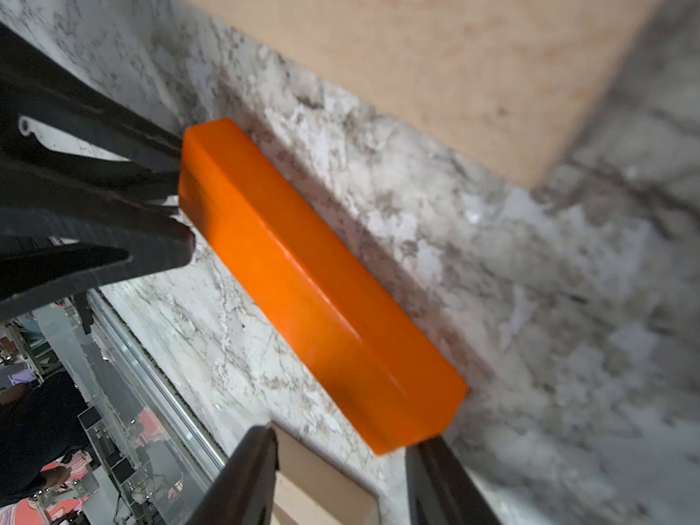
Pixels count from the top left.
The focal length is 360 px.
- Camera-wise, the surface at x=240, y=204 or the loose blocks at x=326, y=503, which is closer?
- the surface at x=240, y=204
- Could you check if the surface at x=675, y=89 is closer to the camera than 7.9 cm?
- yes
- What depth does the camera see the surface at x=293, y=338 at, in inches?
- 3.5 in
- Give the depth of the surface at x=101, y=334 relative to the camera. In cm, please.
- 32.5 cm
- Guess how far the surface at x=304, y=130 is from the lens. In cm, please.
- 8.3 cm
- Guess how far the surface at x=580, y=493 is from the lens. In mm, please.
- 79 mm
